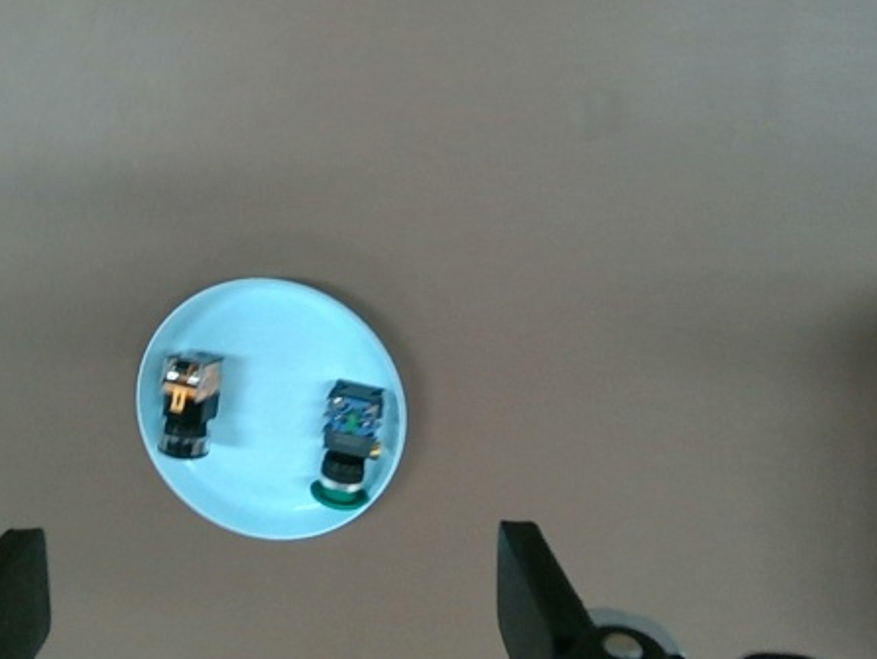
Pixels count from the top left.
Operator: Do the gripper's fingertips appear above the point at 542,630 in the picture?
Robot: Yes.
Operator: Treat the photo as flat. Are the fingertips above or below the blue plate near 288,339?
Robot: In the photo, the fingertips are below the blue plate near 288,339.
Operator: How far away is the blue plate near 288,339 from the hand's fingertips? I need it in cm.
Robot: The fingertips are 34.0 cm from the blue plate near 288,339.
